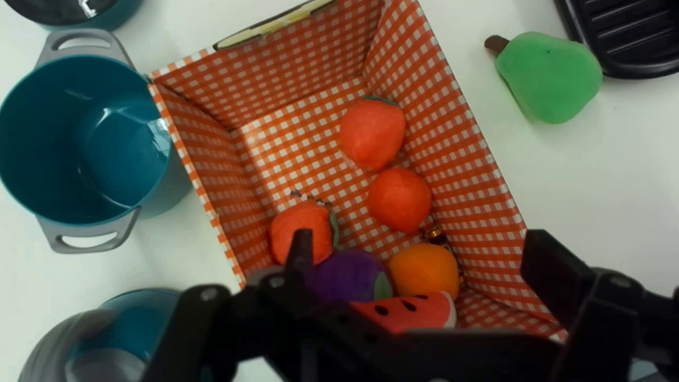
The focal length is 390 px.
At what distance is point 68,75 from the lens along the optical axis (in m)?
0.269

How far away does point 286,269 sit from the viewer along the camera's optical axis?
12.4 centimetres

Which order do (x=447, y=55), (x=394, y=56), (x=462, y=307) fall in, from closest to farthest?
(x=394, y=56)
(x=462, y=307)
(x=447, y=55)

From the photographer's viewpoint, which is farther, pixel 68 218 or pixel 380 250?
pixel 380 250

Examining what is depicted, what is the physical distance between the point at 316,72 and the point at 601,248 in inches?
11.73

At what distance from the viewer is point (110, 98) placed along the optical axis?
1.019ft

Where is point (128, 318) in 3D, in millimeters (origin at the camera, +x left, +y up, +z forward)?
(152, -91, 277)

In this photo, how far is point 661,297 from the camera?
11.5 cm

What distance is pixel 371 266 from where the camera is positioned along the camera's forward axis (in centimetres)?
27.6

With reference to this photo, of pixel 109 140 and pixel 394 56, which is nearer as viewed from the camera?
pixel 394 56

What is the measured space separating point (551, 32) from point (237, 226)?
1.080ft

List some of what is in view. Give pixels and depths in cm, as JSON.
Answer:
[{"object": "watermelon", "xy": [418, 312], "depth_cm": 23.6}]

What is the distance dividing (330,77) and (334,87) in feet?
0.049

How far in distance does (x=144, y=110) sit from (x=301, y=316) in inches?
11.74

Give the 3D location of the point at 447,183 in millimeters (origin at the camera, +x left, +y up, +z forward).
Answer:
(-81, 6, 295)

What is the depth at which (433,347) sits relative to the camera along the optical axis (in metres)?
0.086

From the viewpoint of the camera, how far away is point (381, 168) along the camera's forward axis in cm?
33.3

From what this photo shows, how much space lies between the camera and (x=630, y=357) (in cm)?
8.0
